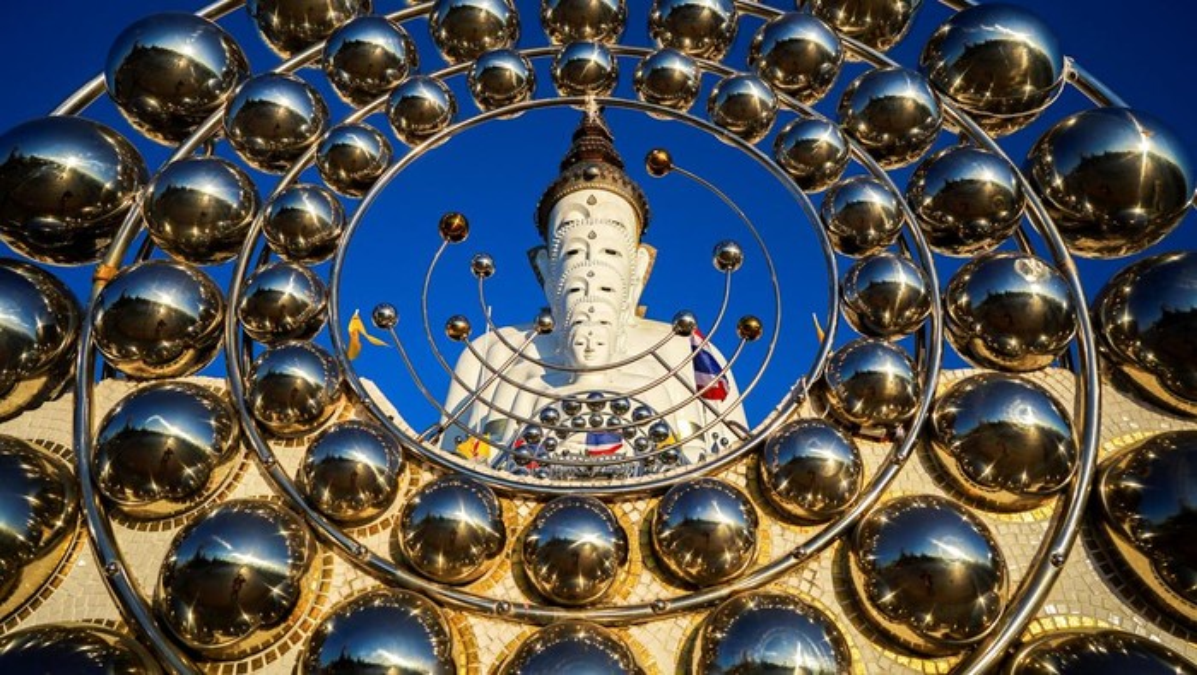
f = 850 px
Find the true width of the mirrored silver sphere located at (927, 575).
1: 0.27 m 2: 0.52 m
1: 0.27 m
Edge to edge, how wide is the large chrome sphere located at (1112, 180)?
1: 0.31 m 2: 0.15 m 3: 0.64 m
1: 0.31 m
Which one is more distant from the lens: the large chrome sphere located at (1112, 180) or the mirrored silver sphere located at (927, 575)?
1: the mirrored silver sphere 2: the large chrome sphere
2: the large chrome sphere
